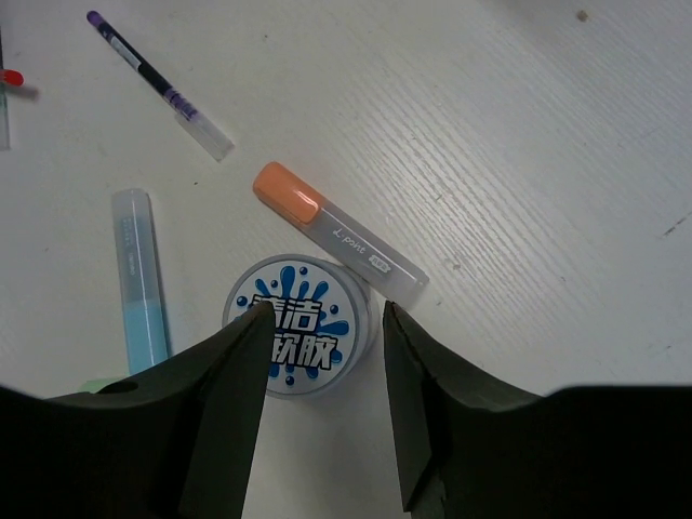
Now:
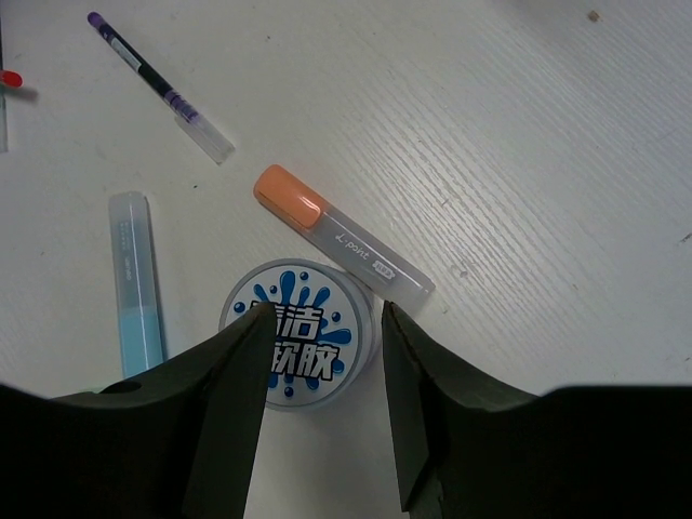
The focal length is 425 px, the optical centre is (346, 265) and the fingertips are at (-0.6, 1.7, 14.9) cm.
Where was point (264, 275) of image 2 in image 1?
[265, 270]
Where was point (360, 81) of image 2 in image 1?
[356, 79]
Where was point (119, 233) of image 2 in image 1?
[122, 229]
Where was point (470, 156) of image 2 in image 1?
[463, 152]
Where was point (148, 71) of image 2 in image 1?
[148, 70]
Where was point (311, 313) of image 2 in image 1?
[310, 306]
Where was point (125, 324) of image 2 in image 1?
[130, 318]
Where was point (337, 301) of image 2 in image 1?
[335, 294]
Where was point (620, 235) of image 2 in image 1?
[606, 228]
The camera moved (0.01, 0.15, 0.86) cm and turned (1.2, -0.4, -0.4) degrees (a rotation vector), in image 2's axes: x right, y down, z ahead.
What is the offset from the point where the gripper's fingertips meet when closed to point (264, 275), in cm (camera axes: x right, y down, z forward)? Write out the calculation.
In image 1: (265, 270)
Lens distortion: small
Without the rotation = (265, 270) rotated by (-1.2, 0.4, 0.4) degrees = (268, 278)
Shift in x = 268 - 264 = 4 px, too small to triangulate
Depth by eye ≈ 17.9 cm
Right of the camera = (x - centre x) × depth / focal length = (264 - 346) × 17.9 / 425 = -3.5 cm
Down from the camera = (y - centre y) × depth / focal length = (275 - 265) × 17.9 / 425 = 0.4 cm
Offset = (right, down, depth) - fingertips = (-3.5, 0.4, 17.9) - (-0.6, 1.7, 14.9) = (-2.9, -1.3, 3.0) cm
If I closed now, would that point be between the fingertips? no
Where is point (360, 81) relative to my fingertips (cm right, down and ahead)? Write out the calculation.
In image 1: (356, 79)
Lens distortion: small
Without the rotation = (356, 79) rotated by (-1.2, 0.4, 0.4) degrees = (360, 90)
Shift in y = 90 - 81 = 9 px, too small to triangulate
Depth by eye ≈ 25.0 cm
Right of the camera = (x - centre x) × depth / focal length = (360 - 346) × 25.0 / 425 = 0.8 cm
Down from the camera = (y - centre y) × depth / focal length = (81 - 265) × 25.0 / 425 = -10.8 cm
Offset = (right, down, depth) - fingertips = (0.8, -10.8, 25.0) - (-0.6, 1.7, 14.9) = (1.4, -12.5, 10.1) cm
If I closed now, would that point be between the fingertips? no
